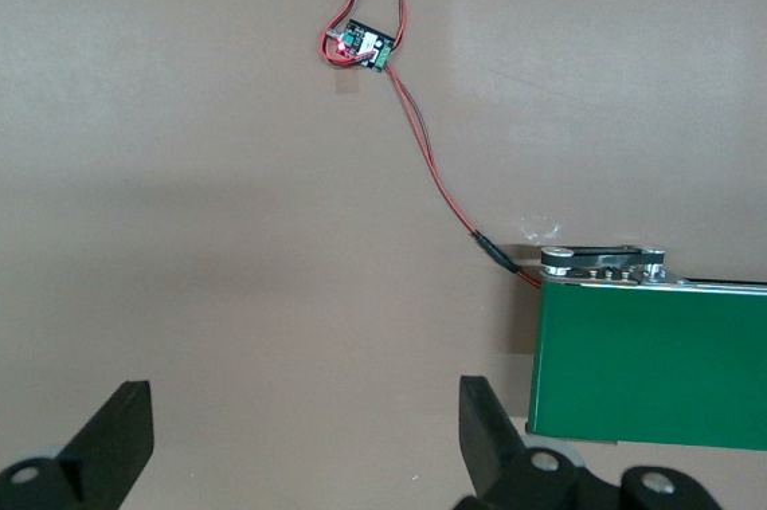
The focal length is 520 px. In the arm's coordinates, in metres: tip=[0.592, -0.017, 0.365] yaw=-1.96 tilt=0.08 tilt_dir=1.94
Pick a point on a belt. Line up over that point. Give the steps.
Belt: at (653, 363)
Going straight down, the gripper lands at: (353, 201)
Error right in the picture: about 0.273 m
Error up in the picture: about -0.141 m
Picture right, in the arm's axes = (cos(yaw), sin(yaw)) = (cos(-1.96), sin(-1.96)) = (-0.379, -0.925)
Picture up, in the arm's axes = (-sin(yaw), cos(yaw)) = (0.925, -0.379)
Move = error right * picture right + error up * picture up = 0.273 * (-0.379, -0.925) + (-0.141) * (0.925, -0.379) = (-0.234, -0.199) m
Target = tip + move = (0.592, -0.017) + (-0.234, -0.199) = (0.358, -0.216) m
Length of the move = sqrt((-0.234)^2 + (-0.199)^2) = 0.307 m
Lined up before the move (within 0.02 m)? 0.307 >= 0.02, so no
